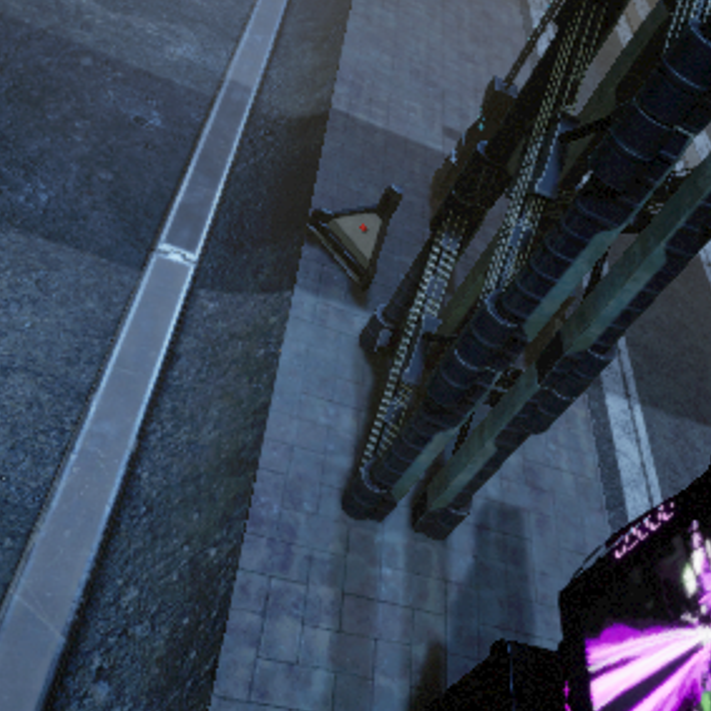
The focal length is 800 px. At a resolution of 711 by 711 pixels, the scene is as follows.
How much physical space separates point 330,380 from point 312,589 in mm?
2867

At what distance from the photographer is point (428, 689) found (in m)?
8.96

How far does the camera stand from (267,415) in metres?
10.4

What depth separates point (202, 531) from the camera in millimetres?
9750

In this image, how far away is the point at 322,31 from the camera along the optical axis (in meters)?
18.2

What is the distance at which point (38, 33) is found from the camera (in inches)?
588

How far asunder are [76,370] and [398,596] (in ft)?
16.6

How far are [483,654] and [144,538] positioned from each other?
13.4 ft

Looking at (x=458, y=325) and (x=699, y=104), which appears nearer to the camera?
(x=699, y=104)

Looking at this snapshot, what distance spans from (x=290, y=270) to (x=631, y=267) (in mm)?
6557

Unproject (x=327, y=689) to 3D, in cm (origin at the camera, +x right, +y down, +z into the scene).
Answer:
(-21, 327, 859)

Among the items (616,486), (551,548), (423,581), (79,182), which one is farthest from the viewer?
(79,182)

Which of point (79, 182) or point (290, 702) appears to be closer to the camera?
point (290, 702)

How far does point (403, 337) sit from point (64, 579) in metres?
4.34

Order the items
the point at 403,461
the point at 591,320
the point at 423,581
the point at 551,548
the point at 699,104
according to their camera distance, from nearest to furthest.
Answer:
the point at 699,104 → the point at 591,320 → the point at 403,461 → the point at 423,581 → the point at 551,548

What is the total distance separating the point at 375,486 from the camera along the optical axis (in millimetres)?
9390

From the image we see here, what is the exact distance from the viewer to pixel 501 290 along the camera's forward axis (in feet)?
24.6

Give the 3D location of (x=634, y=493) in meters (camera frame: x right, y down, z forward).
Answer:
(4.18, 2.01, 11.89)

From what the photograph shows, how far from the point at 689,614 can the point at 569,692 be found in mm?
1323

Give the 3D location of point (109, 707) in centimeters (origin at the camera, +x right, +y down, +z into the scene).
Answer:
(-233, 336, 865)

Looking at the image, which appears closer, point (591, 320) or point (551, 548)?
point (591, 320)

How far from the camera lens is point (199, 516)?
390 inches

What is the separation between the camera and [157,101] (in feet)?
49.4
